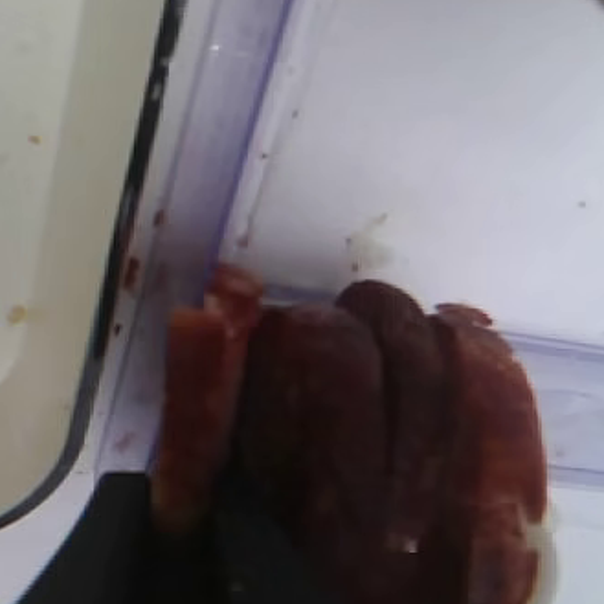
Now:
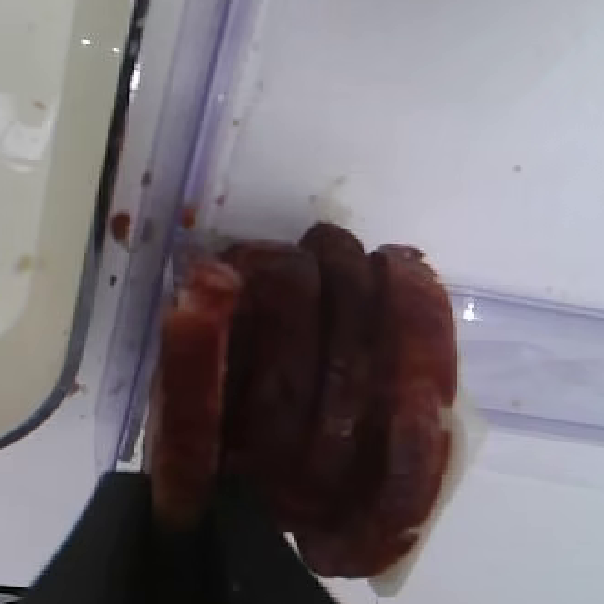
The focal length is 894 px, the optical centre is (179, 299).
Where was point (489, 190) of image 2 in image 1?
[549, 228]
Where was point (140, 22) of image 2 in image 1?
[166, 57]
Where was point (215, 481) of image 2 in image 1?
on the gripper
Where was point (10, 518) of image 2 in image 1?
out of view
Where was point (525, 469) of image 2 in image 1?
[566, 519]
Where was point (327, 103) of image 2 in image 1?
[372, 134]
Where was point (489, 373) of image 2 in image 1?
hidden
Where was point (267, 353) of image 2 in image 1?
[319, 460]
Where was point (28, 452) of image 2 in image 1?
hidden
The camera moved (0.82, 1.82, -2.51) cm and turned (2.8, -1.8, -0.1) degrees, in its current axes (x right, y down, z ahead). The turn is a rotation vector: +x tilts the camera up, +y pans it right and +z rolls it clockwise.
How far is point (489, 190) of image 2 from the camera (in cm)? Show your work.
Same point in image 1: (549, 228)
Lens distortion: small
With the camera's turn undone = (549, 228) rotated by (-2.8, 1.8, 0.1) degrees = (581, 272)
Shift in x = 581 - 489 = 92 px
Pixels from centre = 581 - 179 = 402 px
Depth = (focal length · move right - pixels from centre · move ahead) / shift = (894 · 0.82 - 402 · (-2.51)) / 92 = (733.08 - (-1009.02)) / 92 = 1742.1 / 92 = 18.9 cm
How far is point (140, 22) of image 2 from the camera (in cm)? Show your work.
Same point in image 1: (166, 57)
Lens distortion: small
With the camera's turn undone = (166, 57) rotated by (-2.8, 1.8, 0.1) degrees = (194, 103)
Shift in y = 103 - 22 = 81 px
Pixels from centre = 103 - 299 = -196 px
Depth = (focal length · move down - pixels from centre · move ahead) / shift = (894 · 1.82 - (-196) · (-2.51)) / 81 = (1627.08 - 491.96) / 81 = 1135.12 / 81 = 14.0 cm
